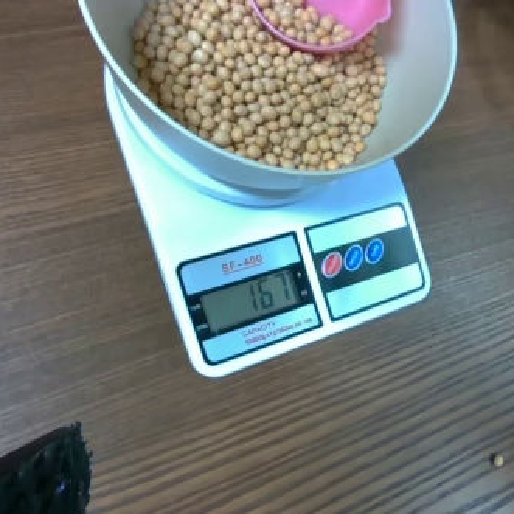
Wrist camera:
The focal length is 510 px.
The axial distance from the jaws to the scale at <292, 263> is 18 cm.
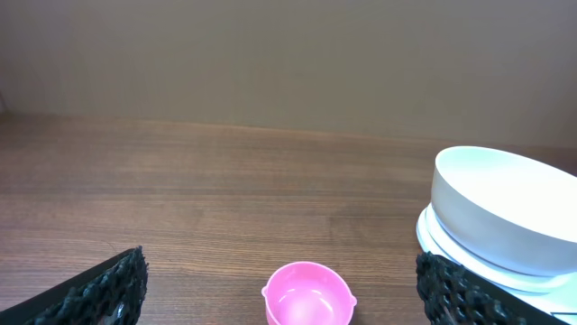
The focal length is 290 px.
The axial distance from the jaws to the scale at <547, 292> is 12 cm.
